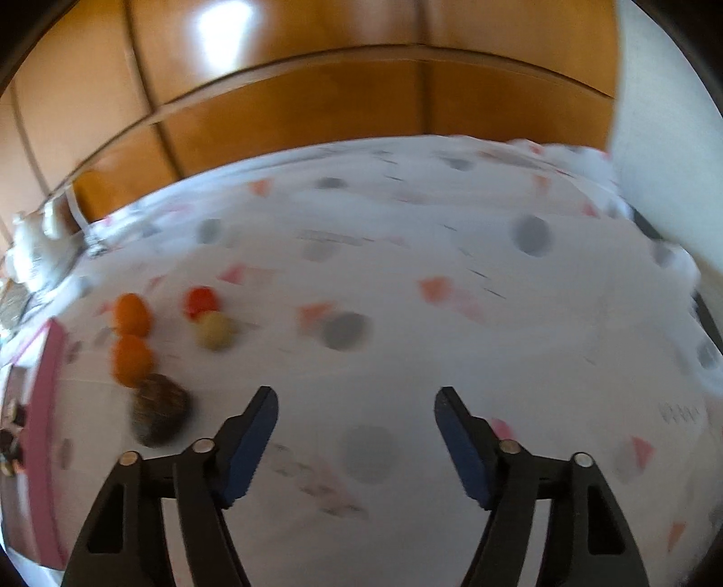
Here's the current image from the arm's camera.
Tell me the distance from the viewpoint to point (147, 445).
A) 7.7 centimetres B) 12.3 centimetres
B
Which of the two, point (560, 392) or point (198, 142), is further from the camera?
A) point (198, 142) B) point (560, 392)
A
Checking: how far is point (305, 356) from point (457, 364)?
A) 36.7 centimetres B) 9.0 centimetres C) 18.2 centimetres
B
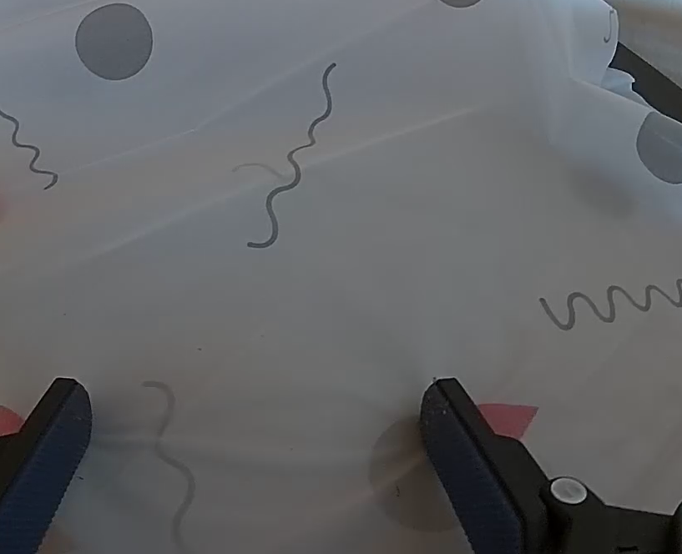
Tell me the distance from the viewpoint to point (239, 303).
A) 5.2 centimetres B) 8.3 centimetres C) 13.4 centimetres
C
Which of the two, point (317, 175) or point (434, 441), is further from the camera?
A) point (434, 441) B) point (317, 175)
B
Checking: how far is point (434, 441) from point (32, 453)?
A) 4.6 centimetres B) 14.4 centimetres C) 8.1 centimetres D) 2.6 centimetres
C
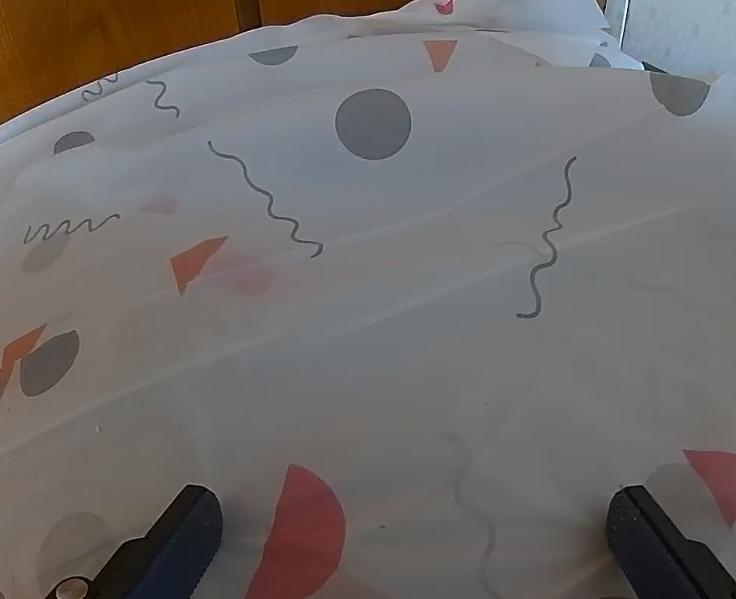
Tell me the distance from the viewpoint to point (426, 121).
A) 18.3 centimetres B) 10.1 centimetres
A
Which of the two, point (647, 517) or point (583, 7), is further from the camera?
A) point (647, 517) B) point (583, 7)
B
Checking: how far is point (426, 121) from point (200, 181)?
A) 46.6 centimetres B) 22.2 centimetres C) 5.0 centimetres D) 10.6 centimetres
D
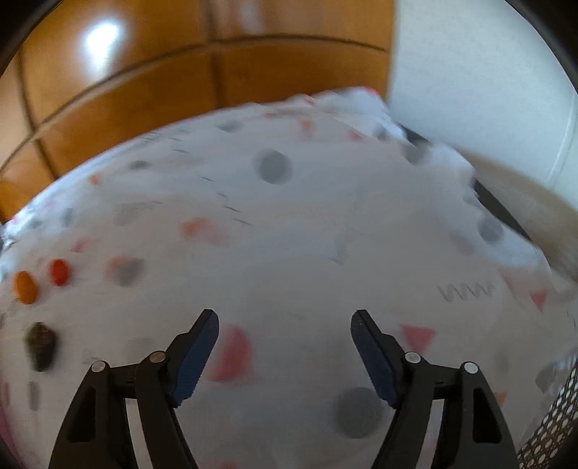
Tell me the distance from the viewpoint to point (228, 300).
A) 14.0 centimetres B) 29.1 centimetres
A
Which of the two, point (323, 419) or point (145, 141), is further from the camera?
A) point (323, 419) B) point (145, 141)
B
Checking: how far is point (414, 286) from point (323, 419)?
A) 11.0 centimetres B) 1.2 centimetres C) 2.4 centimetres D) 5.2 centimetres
A
